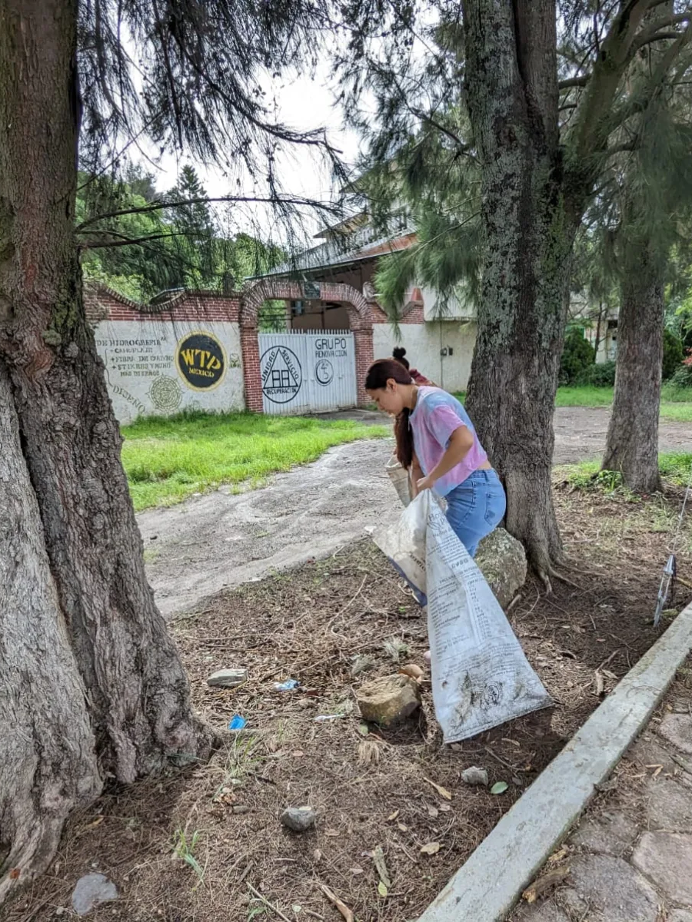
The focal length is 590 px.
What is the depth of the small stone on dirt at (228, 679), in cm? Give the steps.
Opposite edges: (206, 678), (246, 678)
Real size ≈ 17.5 cm
Size in pixels = 246 − 206 = 40 px
Distance from the camera = focal length × real size ÷ size in pixels = 590 × 17.5 ÷ 40 = 258.1 cm
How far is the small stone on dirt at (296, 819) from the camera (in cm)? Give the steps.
Opposite edges: (279, 819), (316, 819)
Real size ≈ 10.9 cm
Size in pixels = 316 − 279 = 37 px
Distance from the camera = focal length × real size ÷ size in pixels = 590 × 10.9 ÷ 37 = 173.8 cm
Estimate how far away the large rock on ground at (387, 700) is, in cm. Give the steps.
Opposite edges: (356, 700), (419, 700)
Real size ≈ 23.9 cm
Size in pixels = 419 − 356 = 63 px
Distance from the camera = focal length × real size ÷ size in pixels = 590 × 23.9 ÷ 63 = 223.8 cm
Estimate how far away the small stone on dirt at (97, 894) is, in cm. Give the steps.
Opposite edges: (72, 906), (114, 884)
Real size ≈ 12.5 cm
Size in pixels = √((114 − 72)² + (906 − 884)²) = 47 px
Distance from the camera = focal length × real size ÷ size in pixels = 590 × 12.5 ÷ 47 = 156.9 cm
